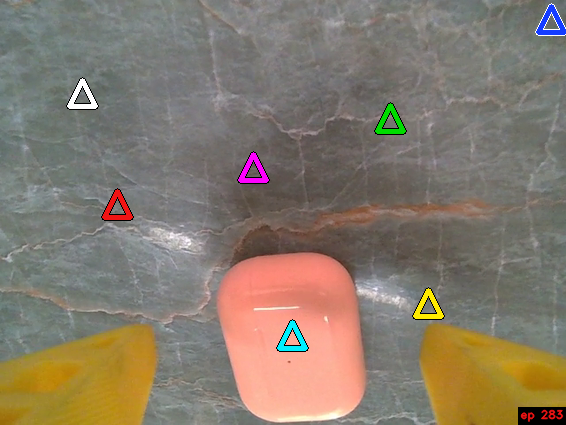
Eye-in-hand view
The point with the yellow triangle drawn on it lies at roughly twelve centimetres from the camera.
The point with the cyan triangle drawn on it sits eleven centimetres from the camera.
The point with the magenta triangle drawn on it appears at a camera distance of eleven centimetres.
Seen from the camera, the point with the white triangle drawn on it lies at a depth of eleven centimetres.
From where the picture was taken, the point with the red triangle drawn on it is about twelve centimetres away.
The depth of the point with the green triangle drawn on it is ten centimetres.
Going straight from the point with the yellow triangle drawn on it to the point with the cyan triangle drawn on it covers five centimetres.
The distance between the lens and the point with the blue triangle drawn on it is nine centimetres.
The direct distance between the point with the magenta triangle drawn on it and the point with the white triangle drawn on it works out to six centimetres.
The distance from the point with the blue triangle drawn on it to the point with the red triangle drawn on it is fourteen centimetres.
